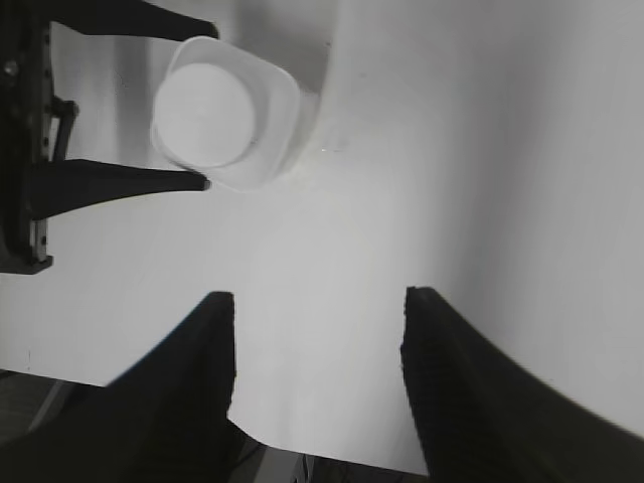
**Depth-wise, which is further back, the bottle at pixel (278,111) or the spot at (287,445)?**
The spot at (287,445).

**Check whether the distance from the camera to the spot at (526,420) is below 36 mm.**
No.

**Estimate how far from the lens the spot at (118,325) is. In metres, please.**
0.345 m.

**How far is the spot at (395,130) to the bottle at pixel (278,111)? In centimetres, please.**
11.3 cm.

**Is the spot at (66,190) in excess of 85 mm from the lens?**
Yes.

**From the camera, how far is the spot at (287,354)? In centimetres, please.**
33.7 cm.

